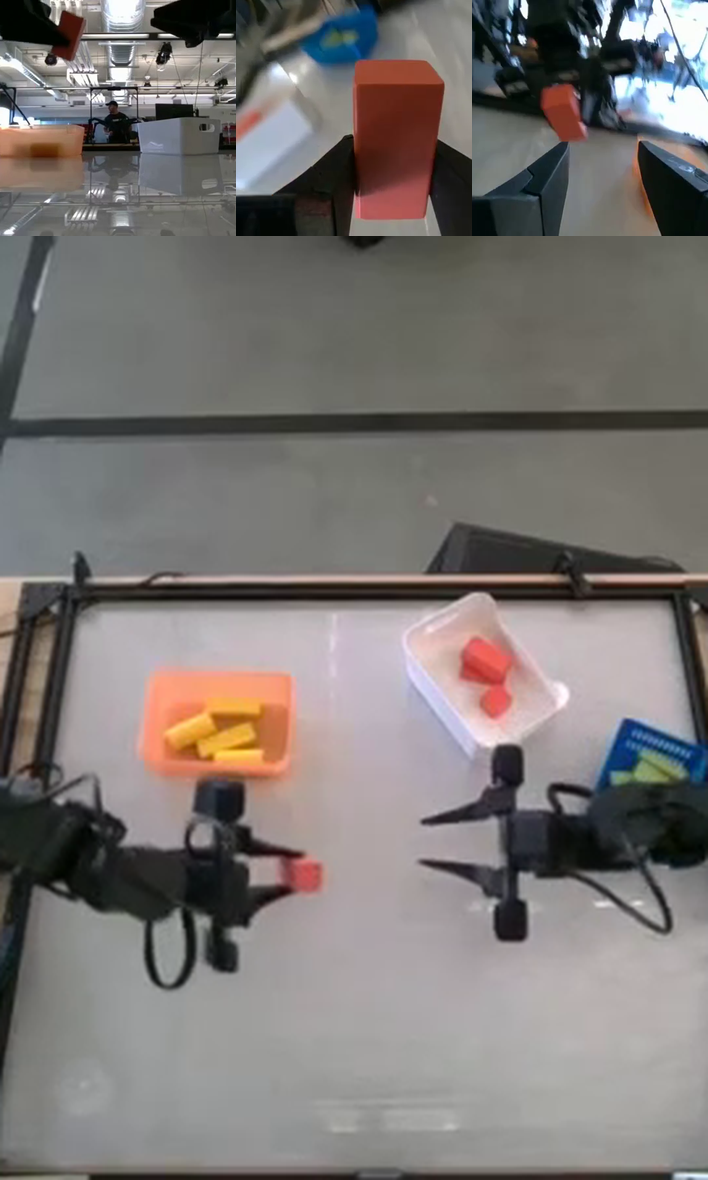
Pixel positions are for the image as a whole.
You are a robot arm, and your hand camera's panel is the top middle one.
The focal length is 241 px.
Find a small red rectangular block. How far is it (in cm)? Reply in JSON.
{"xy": [394, 136], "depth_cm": 8.2}
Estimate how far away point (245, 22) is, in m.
3.87
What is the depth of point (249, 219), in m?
0.04
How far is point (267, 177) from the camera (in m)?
0.40
